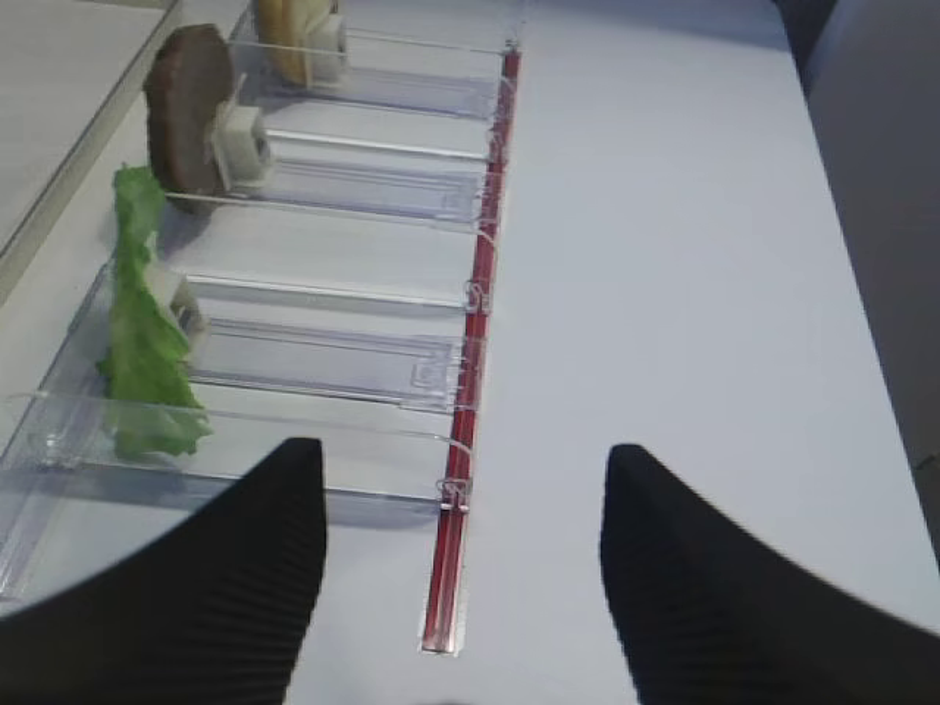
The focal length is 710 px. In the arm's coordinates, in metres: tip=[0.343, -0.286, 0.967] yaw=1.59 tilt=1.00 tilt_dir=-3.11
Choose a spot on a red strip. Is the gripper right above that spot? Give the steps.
Red strip: at (438, 639)
Spot straight below the gripper: (480, 674)
Error right in the image ≈ -0.016 m
Error up in the image ≈ 0.012 m
Image right, in the arm's axes = (cos(yaw), sin(yaw)) = (cos(1.59), sin(1.59)) = (-0.019, 1.000)
Image up, in the arm's axes = (-sin(yaw), cos(yaw)) = (-1.000, -0.019)
Move = error right × image right + error up × image up = -0.016 × (-0.019, 1.000) + 0.012 × (-1.000, -0.019) = (-0.012, -0.016) m
Target = tip + move = (0.343, -0.286) + (-0.012, -0.016) = (0.331, -0.302) m
Distance to move = √((-0.012)² + (-0.016)²) = 0.02000 m
Lined up (within 0.02 m)? 0.02000 ≥ 0.02, so no
